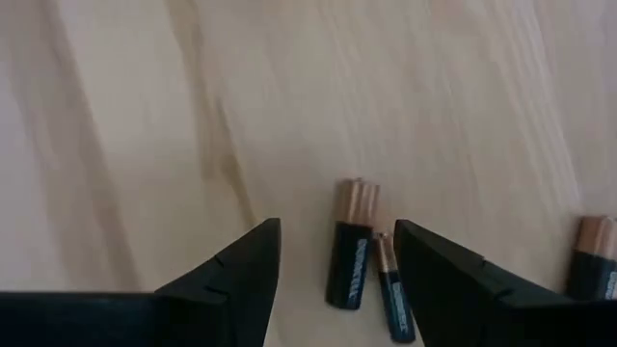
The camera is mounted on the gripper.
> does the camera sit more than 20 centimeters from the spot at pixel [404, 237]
nope
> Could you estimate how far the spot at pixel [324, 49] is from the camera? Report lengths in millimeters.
Around 124 millimeters.
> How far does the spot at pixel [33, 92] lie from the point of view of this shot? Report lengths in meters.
Maybe 0.114 meters.
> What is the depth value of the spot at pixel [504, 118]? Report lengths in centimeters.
It's 13.2 centimeters away.
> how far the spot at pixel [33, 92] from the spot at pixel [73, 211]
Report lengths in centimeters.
Around 4.6 centimeters.
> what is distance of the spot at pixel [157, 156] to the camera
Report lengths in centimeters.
Around 11.8 centimeters.
